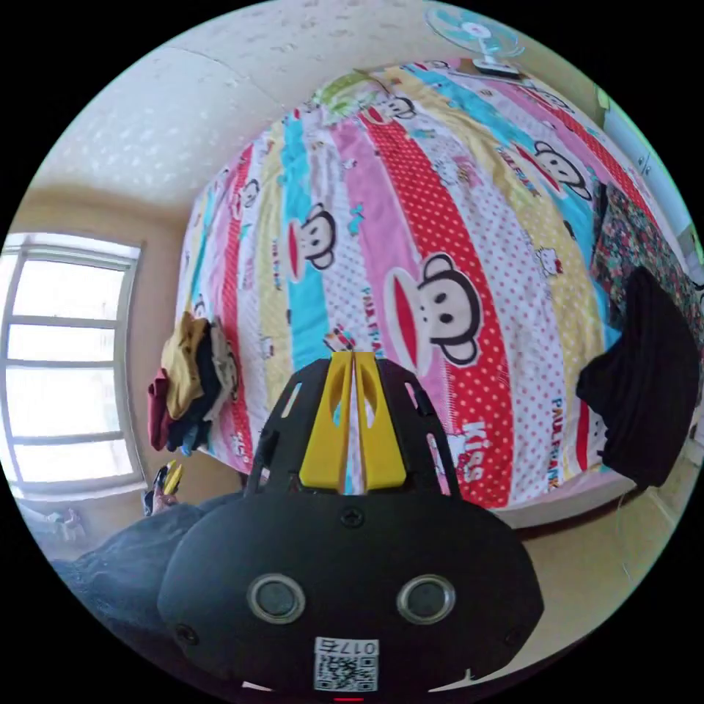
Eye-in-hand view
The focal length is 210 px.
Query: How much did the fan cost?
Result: Can't tell from the photo.
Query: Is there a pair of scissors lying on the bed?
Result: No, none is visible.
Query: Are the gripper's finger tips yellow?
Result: Yes, they're yellow.
Query: Check whether the surface at [514, 478] lies at a greater depth than the striped cartoon-monkey sheet located at [440, 220].
Result: no
